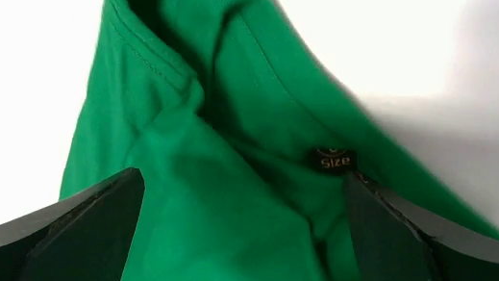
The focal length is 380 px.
From one end to the other, the small dark size tag is roughly 2 cm.
The segment joining the green t-shirt at x=211, y=98 and the small dark size tag at x=332, y=161 has a length of 6 cm.
The small dark size tag is roughly 1 cm across.
The distance between the lens and the small dark size tag is 15 cm.
The scene depth at the green t-shirt is 16 cm.
